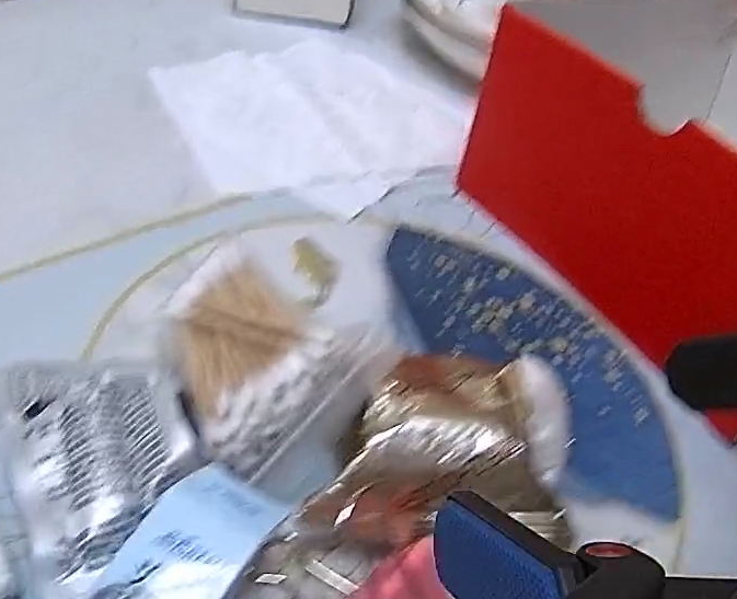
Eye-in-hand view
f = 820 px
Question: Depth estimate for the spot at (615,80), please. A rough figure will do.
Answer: 34 cm or so.

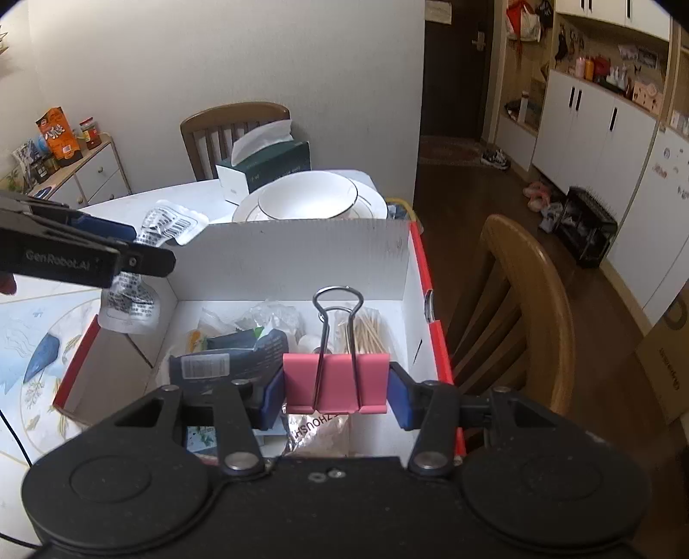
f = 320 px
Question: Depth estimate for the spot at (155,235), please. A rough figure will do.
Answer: 20 cm or so.

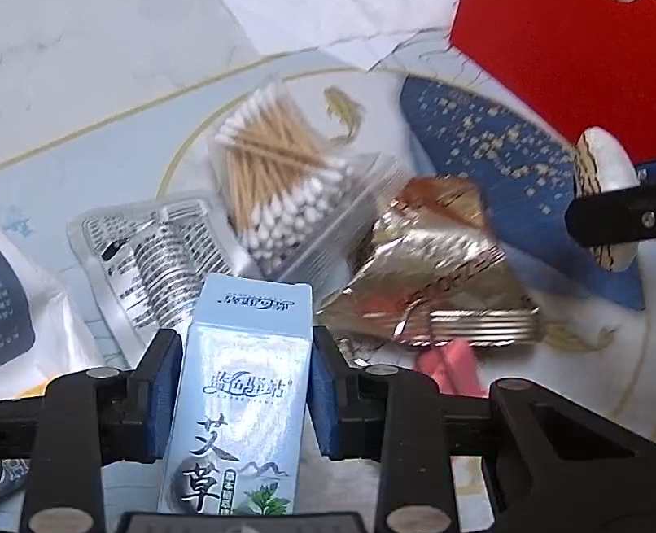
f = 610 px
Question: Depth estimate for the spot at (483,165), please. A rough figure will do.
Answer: 32 cm or so.

